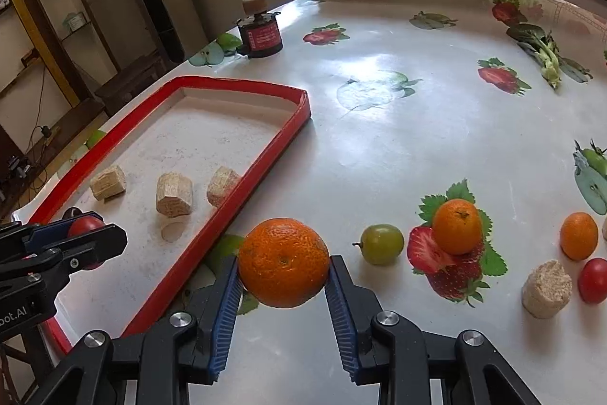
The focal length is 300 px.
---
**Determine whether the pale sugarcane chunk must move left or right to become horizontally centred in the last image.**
right

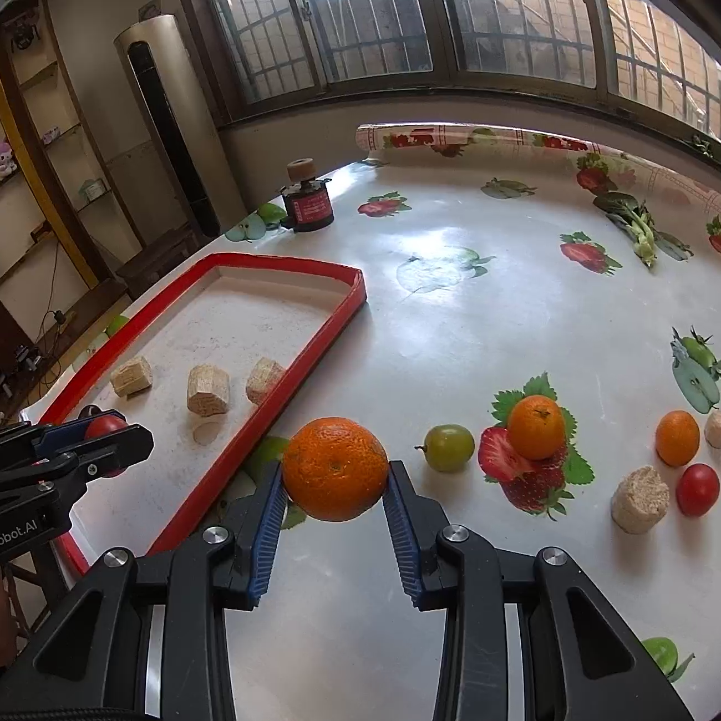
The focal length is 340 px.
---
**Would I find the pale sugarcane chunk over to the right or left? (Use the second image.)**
left

